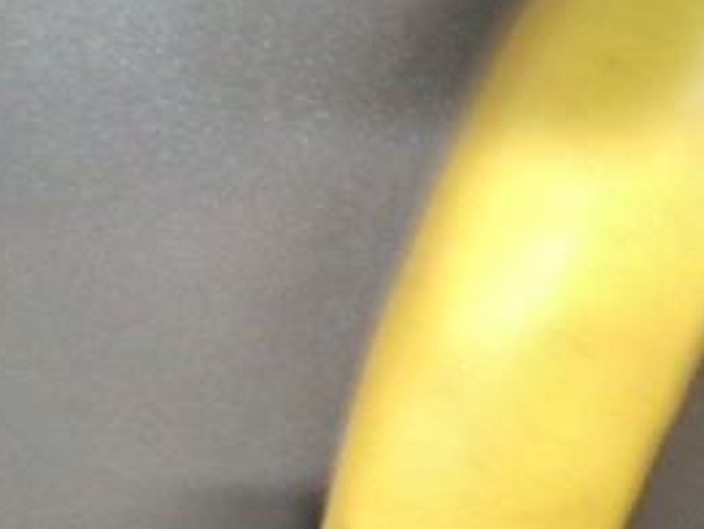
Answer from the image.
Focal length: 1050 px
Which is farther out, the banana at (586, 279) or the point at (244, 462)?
point at (244, 462)
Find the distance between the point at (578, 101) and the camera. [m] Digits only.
0.106
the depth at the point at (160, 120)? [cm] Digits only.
15.0
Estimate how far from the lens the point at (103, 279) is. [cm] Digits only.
15.9
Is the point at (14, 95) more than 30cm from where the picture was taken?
no
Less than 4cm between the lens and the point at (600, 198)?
no
